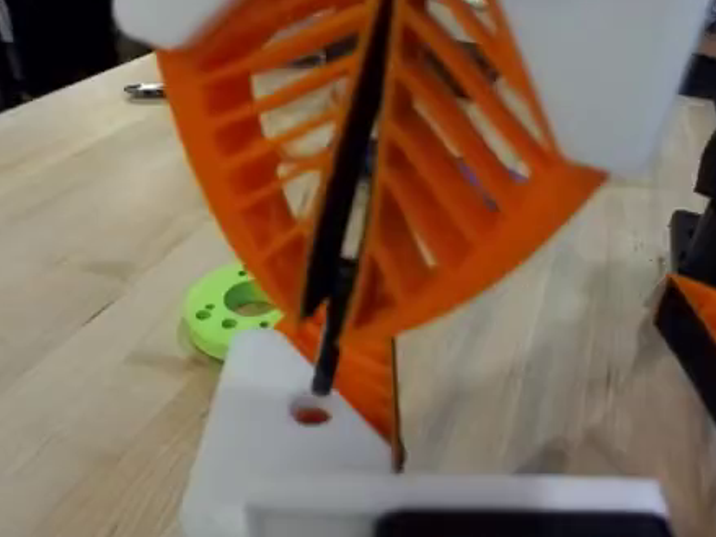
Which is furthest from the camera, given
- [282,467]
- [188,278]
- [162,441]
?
[188,278]

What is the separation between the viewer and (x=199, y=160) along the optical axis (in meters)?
0.130

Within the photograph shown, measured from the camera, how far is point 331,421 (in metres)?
0.131

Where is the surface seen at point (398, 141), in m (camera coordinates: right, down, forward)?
(0.008, -0.025, 0.116)

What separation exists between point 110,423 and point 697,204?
56.3 cm

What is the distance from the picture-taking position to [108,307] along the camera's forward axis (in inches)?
16.51

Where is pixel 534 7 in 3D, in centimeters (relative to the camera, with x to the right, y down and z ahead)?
(2.8, -4.1, 9.1)

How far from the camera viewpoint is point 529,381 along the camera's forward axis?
38.2cm

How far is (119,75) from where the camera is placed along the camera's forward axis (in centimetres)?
77.9

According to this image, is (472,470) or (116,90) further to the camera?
(116,90)

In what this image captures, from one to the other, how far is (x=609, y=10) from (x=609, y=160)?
2.3 cm

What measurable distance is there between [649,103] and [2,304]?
43.9cm

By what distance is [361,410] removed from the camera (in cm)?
13.5

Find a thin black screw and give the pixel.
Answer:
(323,364)

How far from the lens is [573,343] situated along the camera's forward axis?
1.354 feet

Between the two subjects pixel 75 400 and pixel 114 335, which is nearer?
pixel 75 400

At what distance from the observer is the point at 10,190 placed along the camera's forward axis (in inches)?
21.18

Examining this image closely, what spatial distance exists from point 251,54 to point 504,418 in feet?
0.963

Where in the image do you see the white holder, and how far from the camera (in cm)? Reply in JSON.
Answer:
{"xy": [278, 444], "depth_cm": 12.4}
